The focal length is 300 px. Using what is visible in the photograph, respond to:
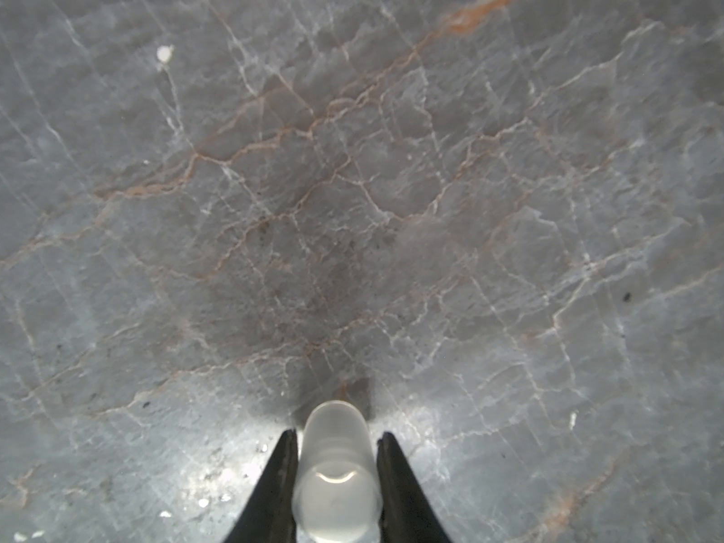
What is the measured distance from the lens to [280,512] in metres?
0.063

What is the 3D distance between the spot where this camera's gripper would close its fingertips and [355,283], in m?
0.047

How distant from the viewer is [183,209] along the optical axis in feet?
0.286

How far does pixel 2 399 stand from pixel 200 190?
0.088 m

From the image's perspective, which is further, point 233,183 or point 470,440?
point 470,440

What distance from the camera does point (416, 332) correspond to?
10.5 cm

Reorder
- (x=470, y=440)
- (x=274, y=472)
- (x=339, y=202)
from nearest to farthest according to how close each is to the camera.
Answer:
(x=274, y=472) < (x=339, y=202) < (x=470, y=440)

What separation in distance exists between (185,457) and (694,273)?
18.8 centimetres

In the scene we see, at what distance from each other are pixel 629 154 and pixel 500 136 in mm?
45

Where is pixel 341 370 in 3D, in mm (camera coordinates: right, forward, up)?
(-7, 103, -31)

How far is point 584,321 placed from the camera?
11.4 centimetres

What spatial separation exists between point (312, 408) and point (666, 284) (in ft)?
0.433

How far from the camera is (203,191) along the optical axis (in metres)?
0.087

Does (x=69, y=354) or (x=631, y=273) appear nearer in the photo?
(x=69, y=354)

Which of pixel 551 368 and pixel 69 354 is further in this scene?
pixel 551 368

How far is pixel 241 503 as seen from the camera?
104 mm

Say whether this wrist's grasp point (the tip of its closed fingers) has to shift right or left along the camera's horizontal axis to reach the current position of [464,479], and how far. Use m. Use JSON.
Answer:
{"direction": "right", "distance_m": 0.046}

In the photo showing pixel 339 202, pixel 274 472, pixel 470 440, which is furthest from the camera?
pixel 470 440

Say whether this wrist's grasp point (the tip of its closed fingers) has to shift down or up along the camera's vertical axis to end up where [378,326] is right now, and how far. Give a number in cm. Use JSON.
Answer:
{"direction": "up", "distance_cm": 3.3}

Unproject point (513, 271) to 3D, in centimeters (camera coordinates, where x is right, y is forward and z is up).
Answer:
(5.1, 10.7, 0.0)

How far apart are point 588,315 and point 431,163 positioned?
7.7 centimetres

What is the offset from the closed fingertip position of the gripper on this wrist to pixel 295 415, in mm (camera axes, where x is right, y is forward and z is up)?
(-15, 9, 4)

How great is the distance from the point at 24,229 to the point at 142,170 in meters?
0.038

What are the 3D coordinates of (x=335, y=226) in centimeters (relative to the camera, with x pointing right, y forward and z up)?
(-0.9, 9.5, 1.3)

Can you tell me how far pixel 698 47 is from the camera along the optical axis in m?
0.105

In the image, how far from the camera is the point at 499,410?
0.114 meters

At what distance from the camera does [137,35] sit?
3.10 inches
